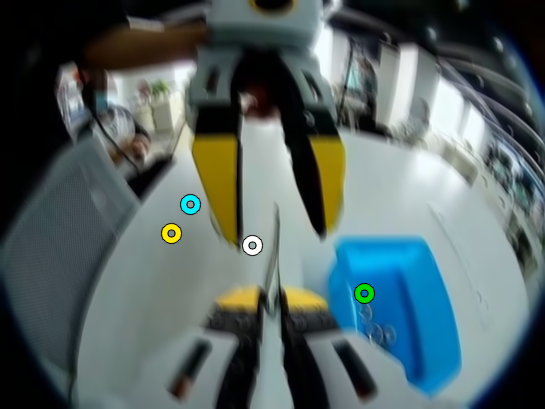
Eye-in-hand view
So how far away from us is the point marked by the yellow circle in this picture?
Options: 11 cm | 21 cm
21 cm
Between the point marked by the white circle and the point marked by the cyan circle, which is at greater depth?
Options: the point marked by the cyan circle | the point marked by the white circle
the point marked by the cyan circle
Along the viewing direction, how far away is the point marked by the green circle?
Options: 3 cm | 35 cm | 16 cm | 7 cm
16 cm
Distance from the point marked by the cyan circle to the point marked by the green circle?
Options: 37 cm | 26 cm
26 cm
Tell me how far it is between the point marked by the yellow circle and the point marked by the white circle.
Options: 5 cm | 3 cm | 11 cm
11 cm
